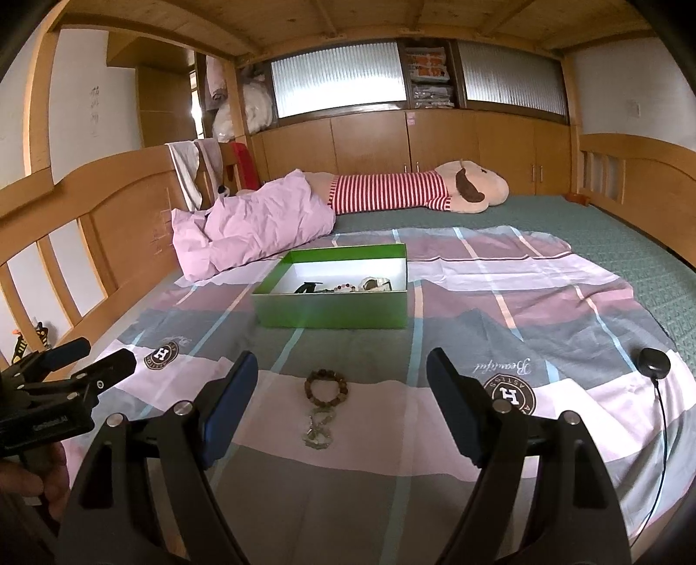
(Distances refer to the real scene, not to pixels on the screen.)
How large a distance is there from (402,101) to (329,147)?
1.545 feet

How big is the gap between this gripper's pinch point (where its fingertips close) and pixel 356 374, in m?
0.250

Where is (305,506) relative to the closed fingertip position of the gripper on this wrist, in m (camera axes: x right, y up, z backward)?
(-0.041, -0.190, -0.067)

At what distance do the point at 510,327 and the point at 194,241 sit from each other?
2.787ft

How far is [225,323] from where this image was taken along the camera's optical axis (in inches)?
20.46

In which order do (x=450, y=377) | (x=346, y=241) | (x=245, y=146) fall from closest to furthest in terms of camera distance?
(x=450, y=377), (x=346, y=241), (x=245, y=146)

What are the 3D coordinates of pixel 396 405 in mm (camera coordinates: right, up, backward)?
(64, -153, -303)

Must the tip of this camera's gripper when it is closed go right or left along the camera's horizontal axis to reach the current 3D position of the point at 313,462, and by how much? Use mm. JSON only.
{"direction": "left", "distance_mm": 35}

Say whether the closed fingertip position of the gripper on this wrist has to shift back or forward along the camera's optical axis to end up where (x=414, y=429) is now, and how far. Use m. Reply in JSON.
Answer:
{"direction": "forward", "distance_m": 0.138}

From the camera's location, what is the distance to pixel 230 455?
0.255m

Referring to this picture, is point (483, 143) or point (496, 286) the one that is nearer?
point (496, 286)

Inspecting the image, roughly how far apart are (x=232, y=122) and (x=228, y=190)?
19.69 inches

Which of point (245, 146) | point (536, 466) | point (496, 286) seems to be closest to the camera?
point (536, 466)

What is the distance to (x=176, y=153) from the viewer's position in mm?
733

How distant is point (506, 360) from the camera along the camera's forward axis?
0.321 metres

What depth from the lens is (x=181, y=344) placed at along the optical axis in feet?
1.518

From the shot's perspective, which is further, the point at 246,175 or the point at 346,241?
the point at 246,175

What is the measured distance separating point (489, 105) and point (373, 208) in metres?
0.918

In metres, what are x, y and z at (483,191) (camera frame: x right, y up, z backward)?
(0.576, 0.378, -0.960)

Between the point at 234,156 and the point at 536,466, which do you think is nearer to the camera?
the point at 536,466

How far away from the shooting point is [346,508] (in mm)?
193

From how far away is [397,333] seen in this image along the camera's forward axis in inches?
16.82

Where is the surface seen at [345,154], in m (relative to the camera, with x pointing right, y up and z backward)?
(0.006, 0.660, -1.267)

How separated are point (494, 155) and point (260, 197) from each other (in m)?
1.188

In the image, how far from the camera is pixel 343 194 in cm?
112.6

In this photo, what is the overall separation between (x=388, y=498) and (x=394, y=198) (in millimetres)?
1086

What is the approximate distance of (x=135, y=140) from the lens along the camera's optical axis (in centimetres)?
145.8
